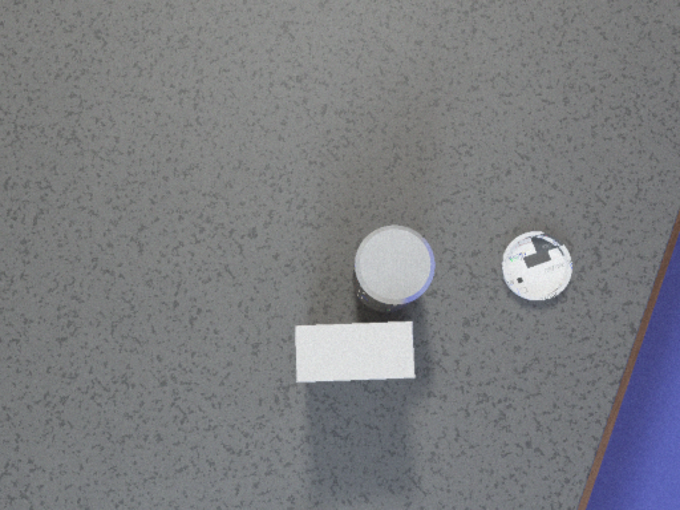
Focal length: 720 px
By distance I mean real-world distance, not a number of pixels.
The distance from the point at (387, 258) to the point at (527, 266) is 18.9cm.
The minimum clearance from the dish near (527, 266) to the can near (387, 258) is 8.1cm.
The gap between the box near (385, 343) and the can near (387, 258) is 1.5cm.
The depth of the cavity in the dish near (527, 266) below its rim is 0.9cm.
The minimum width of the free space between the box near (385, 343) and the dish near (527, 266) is 11.4cm.
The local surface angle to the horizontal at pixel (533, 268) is 0°.
